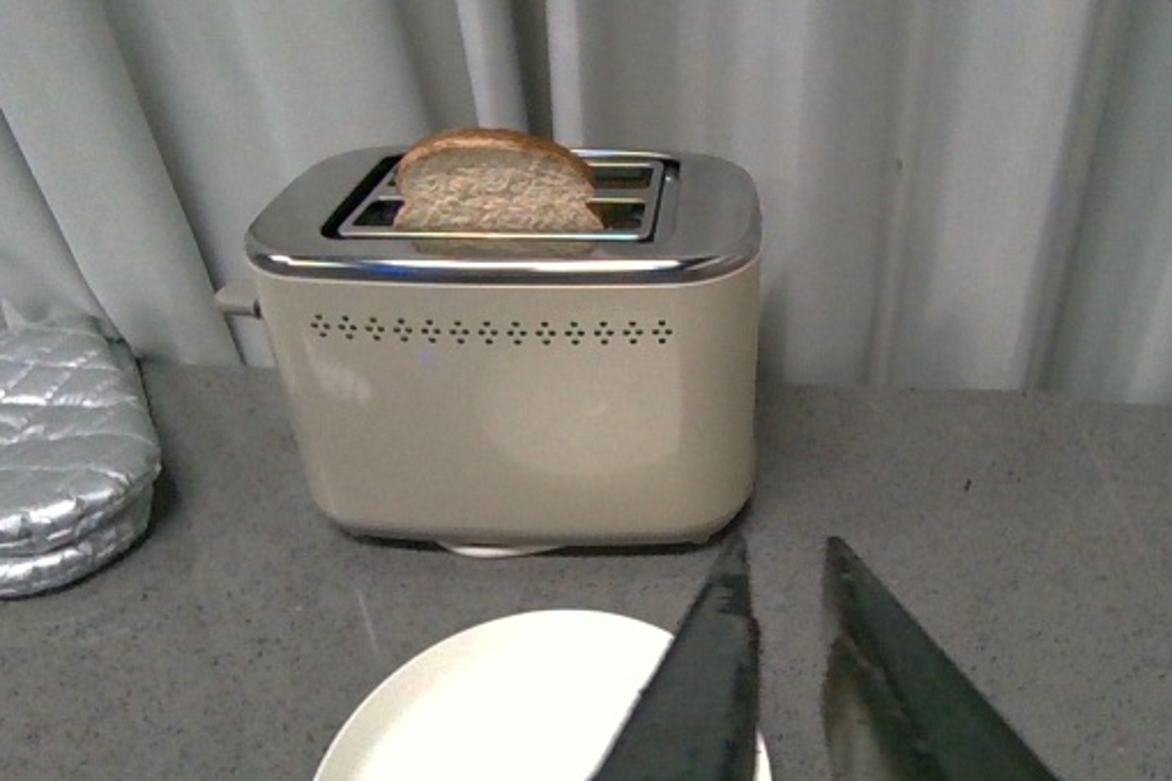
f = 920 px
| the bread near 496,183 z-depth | 42.8 cm |
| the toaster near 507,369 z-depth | 43.7 cm |
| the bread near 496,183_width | 4.9 cm |
